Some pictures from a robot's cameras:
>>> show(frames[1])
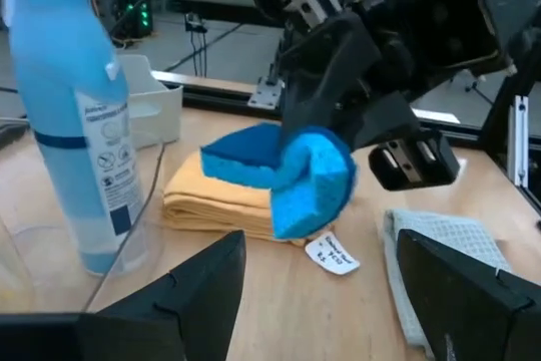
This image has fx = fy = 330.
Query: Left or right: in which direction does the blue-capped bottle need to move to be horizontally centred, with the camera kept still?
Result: Right
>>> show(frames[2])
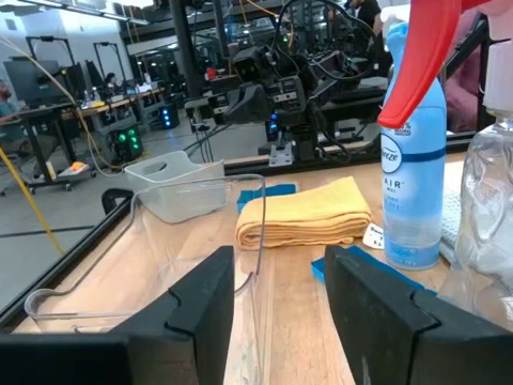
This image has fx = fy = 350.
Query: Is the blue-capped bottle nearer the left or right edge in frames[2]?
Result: Right
